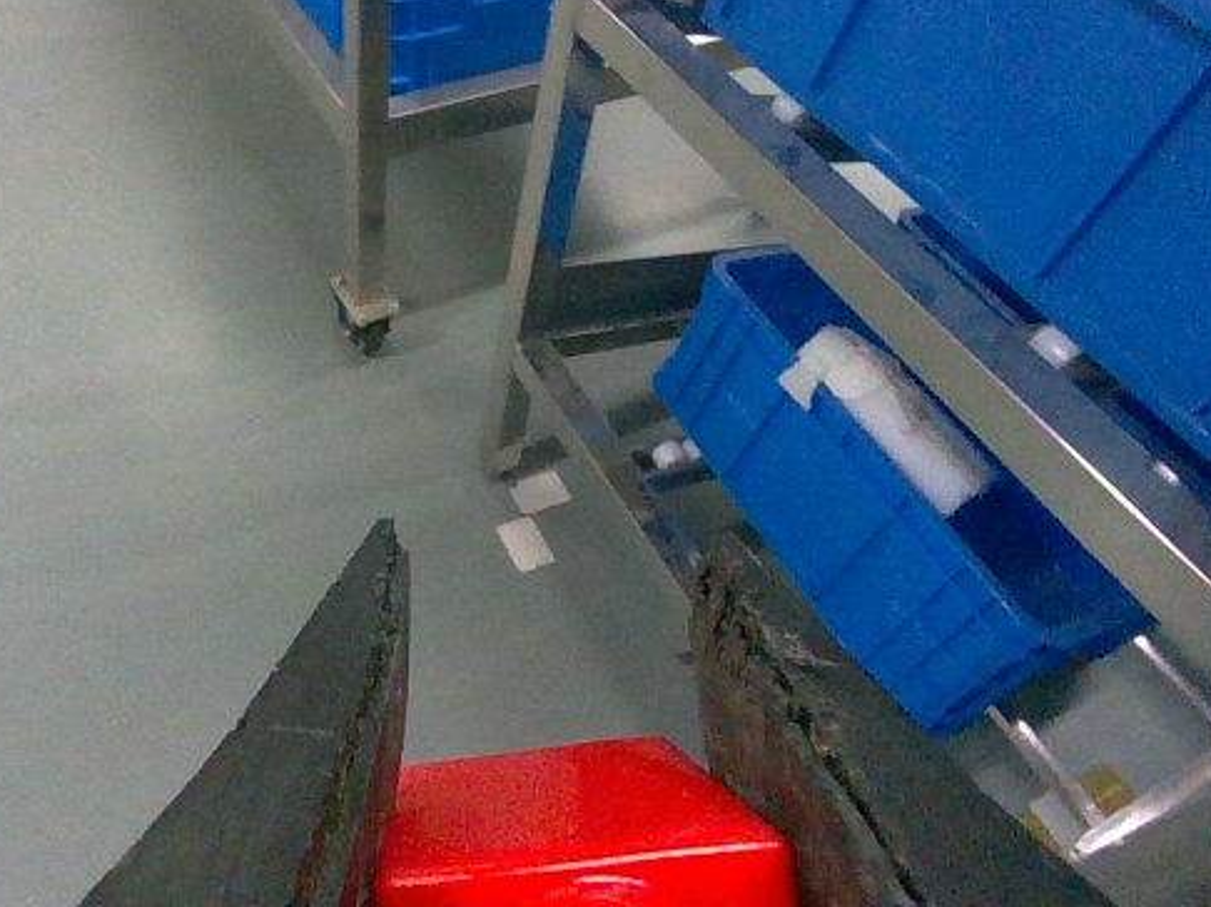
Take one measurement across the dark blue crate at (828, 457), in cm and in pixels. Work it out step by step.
True size: about 40.6 cm
Endpoints: (693, 320), (1038, 672)
Apparent size = sqrt((1038 - 693)^2 + (672 - 320)^2) = 493 px
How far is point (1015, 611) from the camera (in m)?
0.718
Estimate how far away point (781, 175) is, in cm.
62.1
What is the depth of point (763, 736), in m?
0.077
